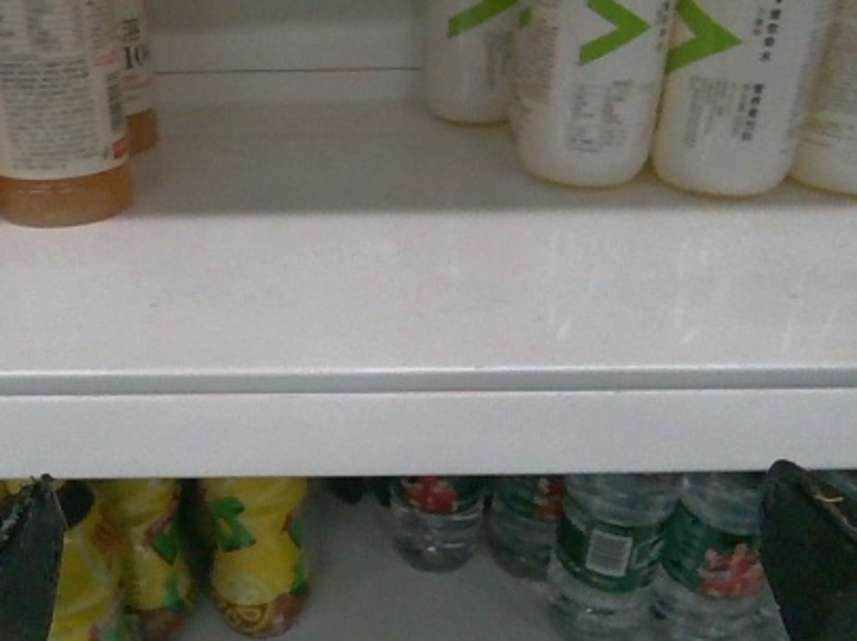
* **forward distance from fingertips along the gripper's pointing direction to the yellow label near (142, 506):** 11.5 in
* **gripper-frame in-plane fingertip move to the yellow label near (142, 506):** left 4.3 in / down 10.4 in
